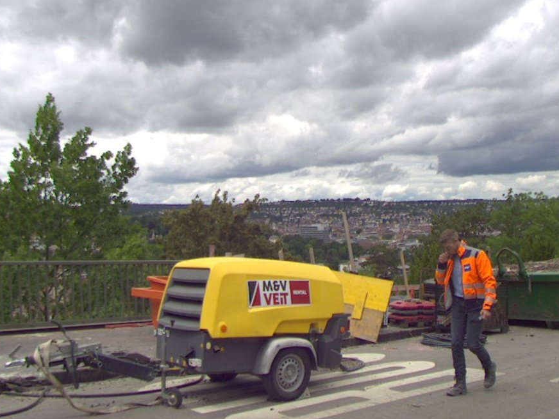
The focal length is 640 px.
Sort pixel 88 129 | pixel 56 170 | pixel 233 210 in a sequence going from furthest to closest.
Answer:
pixel 233 210 → pixel 88 129 → pixel 56 170

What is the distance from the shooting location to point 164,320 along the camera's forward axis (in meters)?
6.45

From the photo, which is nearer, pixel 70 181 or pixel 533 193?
pixel 70 181

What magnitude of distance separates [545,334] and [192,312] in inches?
298

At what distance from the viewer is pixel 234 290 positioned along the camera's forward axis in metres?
6.11

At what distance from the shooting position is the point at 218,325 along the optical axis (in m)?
5.96

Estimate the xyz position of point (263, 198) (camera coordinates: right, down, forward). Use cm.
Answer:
(-59, -34, 2194)

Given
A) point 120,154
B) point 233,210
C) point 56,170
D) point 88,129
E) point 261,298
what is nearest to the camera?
point 261,298

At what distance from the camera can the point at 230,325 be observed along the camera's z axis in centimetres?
589

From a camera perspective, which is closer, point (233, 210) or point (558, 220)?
point (233, 210)

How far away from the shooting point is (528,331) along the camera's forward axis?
11.5 m

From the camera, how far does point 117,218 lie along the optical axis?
17558 millimetres

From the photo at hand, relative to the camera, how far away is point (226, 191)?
20685 mm

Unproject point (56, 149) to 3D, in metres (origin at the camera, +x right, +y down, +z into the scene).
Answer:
(-5.95, -1.52, 16.87)

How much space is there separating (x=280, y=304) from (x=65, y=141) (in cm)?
1239

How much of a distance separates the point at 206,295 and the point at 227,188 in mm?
14723

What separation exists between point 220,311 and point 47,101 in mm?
13211

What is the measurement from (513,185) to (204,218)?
53.1 metres

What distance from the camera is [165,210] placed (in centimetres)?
2047

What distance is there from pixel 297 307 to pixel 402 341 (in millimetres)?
4217

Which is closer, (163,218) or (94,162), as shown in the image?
(94,162)

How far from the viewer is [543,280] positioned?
1230cm

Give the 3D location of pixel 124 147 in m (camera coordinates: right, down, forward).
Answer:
(-4.07, -1.56, 16.60)
